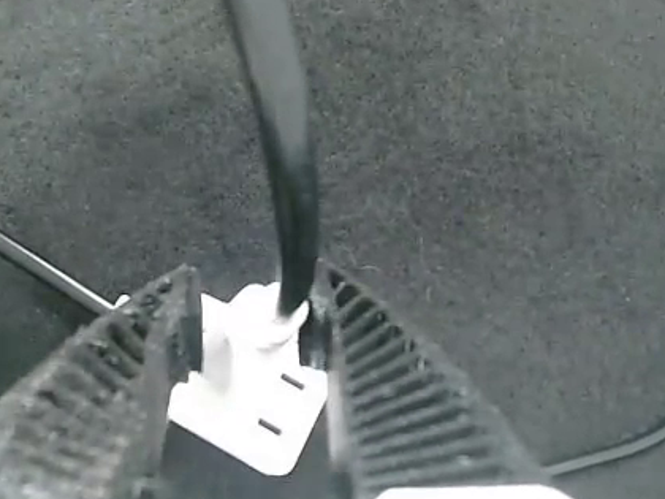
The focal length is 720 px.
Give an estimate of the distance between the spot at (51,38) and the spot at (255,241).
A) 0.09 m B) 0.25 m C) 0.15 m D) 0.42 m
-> A
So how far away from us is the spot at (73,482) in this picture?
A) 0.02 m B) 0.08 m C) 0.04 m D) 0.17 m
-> B
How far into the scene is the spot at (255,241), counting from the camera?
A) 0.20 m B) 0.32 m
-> A
